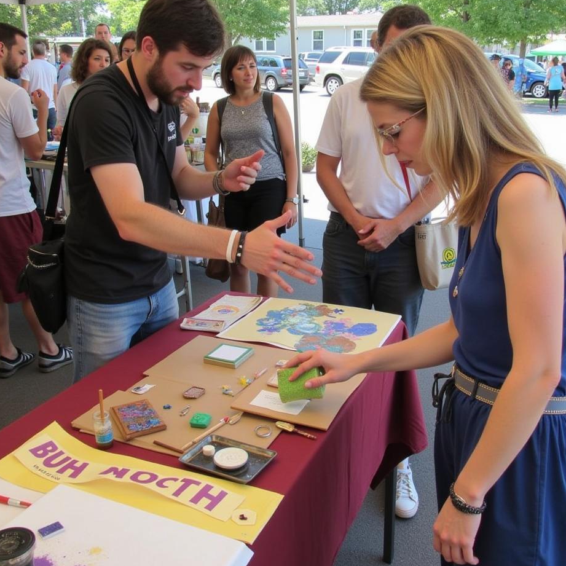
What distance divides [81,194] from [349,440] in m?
0.92

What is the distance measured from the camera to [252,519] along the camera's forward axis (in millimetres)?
872

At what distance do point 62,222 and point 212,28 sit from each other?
0.74 meters

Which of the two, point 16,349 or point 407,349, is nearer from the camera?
point 407,349

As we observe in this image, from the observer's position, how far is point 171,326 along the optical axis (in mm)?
1665

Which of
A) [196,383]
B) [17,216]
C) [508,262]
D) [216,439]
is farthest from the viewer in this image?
[17,216]

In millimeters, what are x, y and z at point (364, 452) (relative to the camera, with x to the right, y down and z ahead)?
(202, 418, 1379)

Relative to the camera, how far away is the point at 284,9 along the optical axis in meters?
15.6

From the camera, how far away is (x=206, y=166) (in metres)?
3.35

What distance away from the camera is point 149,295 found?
160 cm

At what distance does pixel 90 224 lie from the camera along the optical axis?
4.84 ft

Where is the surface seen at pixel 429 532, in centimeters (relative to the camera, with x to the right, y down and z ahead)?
(52, 88, 197)

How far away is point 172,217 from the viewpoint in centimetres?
130

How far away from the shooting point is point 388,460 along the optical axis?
1.74m

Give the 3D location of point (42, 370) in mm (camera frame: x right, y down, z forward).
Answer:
(-1341, 485, 3133)

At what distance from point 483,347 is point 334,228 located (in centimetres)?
116

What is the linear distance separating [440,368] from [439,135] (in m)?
2.32

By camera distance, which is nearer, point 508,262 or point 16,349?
point 508,262

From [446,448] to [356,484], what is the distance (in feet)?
0.83

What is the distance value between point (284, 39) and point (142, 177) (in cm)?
2553

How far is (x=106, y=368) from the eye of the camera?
141 centimetres

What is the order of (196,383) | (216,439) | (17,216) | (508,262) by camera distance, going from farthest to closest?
(17,216), (196,383), (216,439), (508,262)
